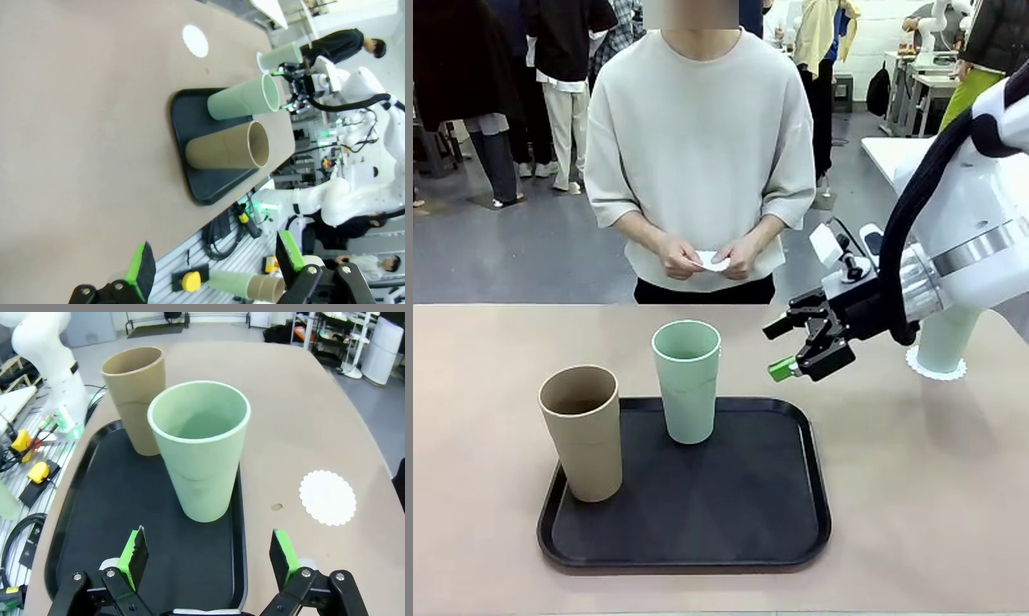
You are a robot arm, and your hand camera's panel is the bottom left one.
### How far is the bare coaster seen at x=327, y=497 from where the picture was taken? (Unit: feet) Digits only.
1.0

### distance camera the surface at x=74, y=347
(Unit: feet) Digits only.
10.0

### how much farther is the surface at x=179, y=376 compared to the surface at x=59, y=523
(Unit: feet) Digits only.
0.8

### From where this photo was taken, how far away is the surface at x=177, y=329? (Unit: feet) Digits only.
10.1

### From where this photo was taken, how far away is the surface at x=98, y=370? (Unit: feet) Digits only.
7.9

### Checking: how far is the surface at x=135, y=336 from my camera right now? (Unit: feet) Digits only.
9.9

